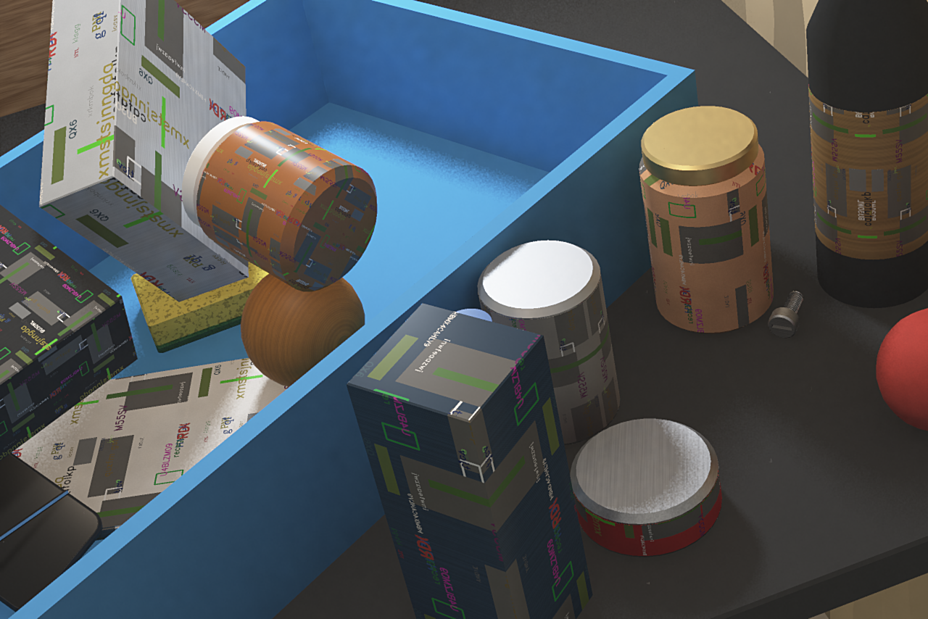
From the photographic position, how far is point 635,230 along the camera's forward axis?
1049mm

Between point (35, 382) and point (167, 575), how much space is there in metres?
0.178

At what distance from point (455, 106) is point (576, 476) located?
43.4 centimetres

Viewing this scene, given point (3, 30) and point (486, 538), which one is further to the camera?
point (3, 30)

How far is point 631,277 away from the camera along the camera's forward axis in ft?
3.488

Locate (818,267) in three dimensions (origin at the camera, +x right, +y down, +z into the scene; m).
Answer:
(0.237, -0.028, 1.023)

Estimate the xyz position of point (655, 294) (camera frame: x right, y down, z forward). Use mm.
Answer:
(131, -10, 1054)

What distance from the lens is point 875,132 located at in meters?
0.919

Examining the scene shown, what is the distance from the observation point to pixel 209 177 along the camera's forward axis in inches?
37.71

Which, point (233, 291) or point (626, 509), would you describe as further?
point (233, 291)

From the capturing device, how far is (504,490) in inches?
29.15

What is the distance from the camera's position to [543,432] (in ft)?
2.497

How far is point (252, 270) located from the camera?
1.108 m

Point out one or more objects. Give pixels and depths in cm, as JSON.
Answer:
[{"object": "jar", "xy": [707, 219], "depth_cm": 94.7}, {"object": "box", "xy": [136, 135], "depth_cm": 99.4}]

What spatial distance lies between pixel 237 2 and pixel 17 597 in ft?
2.314

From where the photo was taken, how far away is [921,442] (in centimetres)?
90.1

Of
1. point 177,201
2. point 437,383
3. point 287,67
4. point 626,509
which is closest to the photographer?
point 437,383

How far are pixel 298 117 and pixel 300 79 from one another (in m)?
0.034
